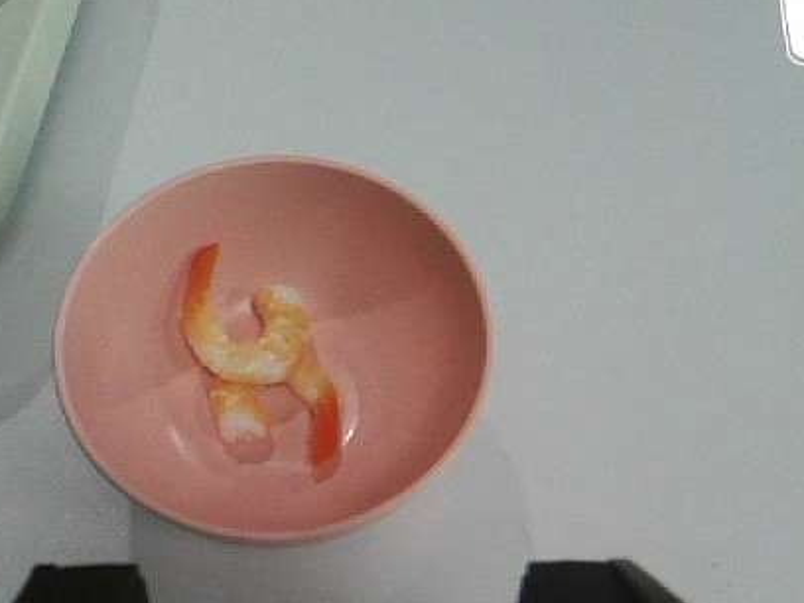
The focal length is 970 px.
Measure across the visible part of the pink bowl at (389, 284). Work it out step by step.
Physical size: about 13.1 cm
Edges: (56, 350), (489, 350)
Size in the image = 489 - 56 = 433 px
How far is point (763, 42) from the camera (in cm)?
43.3
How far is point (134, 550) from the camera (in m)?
0.329
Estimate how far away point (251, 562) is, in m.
0.327
